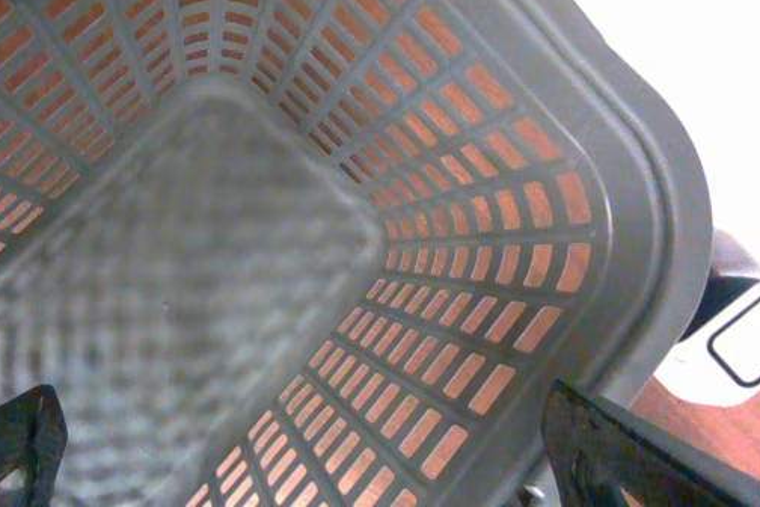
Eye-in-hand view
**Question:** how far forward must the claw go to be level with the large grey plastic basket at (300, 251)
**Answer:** 30.0 centimetres

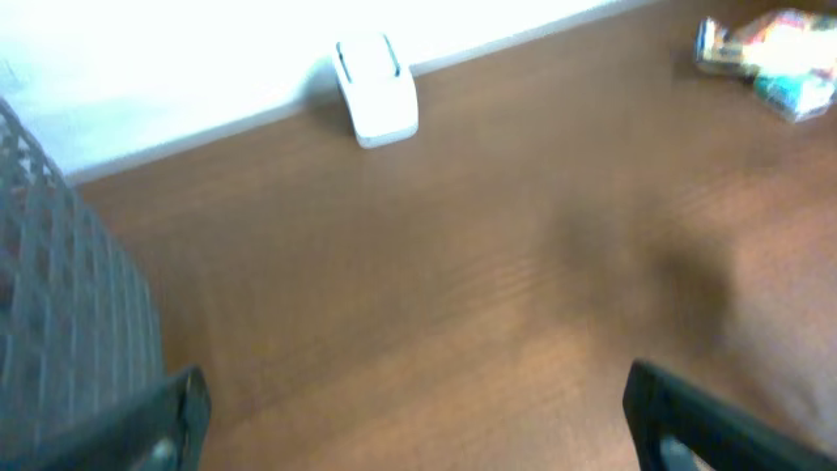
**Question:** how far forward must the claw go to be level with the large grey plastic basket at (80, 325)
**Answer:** 13.6 centimetres

